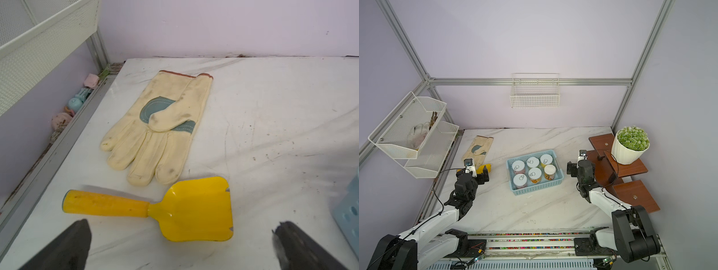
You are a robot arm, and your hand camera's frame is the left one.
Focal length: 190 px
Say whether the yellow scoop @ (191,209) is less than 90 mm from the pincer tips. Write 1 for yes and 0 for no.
0

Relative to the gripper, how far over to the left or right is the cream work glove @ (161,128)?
Around 3.8 cm to the left.

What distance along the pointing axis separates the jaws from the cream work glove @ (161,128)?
Approximately 21.4 cm.

